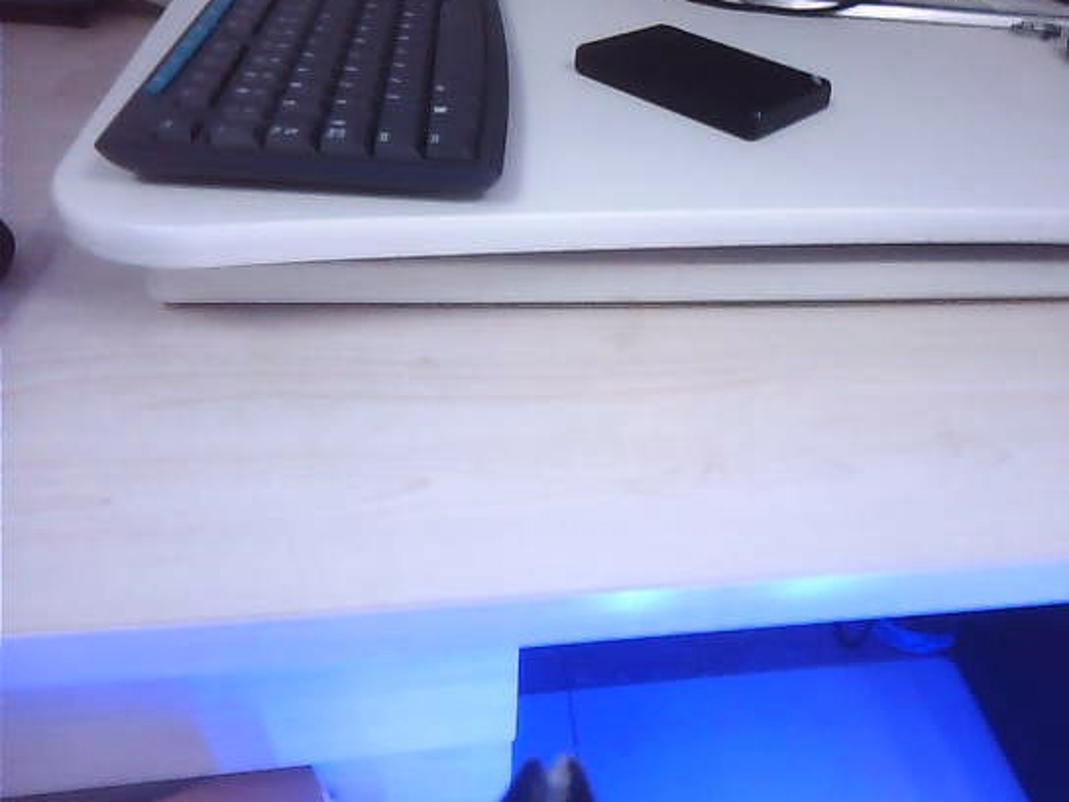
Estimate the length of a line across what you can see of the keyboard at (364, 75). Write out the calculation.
True size ~ 15.2 cm
Opposite edges: (148, 75), (506, 75)
Size in the image = 506 - 148 = 358 px
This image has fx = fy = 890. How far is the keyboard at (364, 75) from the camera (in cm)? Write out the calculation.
Depth = focal length * true size / size in the image = 890 * 15.2 / 358 = 37.8 cm
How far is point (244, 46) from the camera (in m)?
0.39
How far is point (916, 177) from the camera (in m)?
0.43
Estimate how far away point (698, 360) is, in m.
0.39
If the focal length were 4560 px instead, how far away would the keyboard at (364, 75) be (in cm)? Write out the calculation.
Depth = focal length * true size / size in the image = 4560 * 15.2 / 358 = 193.6 cm
